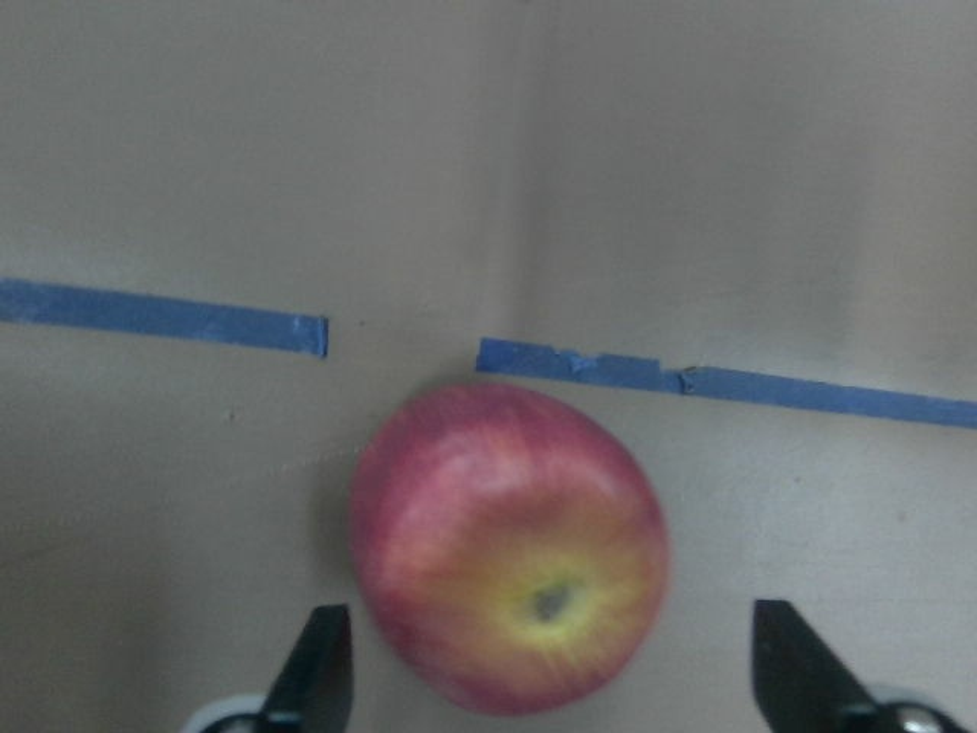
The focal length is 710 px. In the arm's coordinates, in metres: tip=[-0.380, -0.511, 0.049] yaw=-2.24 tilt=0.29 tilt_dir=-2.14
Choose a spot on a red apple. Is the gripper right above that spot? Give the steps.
Red apple: pixel (510, 542)
Where the gripper would land: (528, 600)
Offset right in the picture: about -0.004 m
Offset up in the picture: about 0.015 m
Picture right, in the arm's axes = (cos(yaw), sin(yaw)) = (cos(-2.24), sin(-2.24)) = (-0.620, -0.784)
Picture up, in the arm's axes = (-sin(yaw), cos(yaw)) = (0.784, -0.620)
Move = offset right * picture right + offset up * picture up = -0.004 * (-0.620, -0.784) + 0.015 * (0.784, -0.620) = (0.014, -0.006) m
Goal = tip + move = (-0.380, -0.511) + (0.014, -0.006) = (-0.366, -0.517) m
Length of the move = sqrt(0.014^2 + (-0.006)^2) = 0.015 m
Lined up (within 0.02 m)? 0.015 < 0.02, so yes
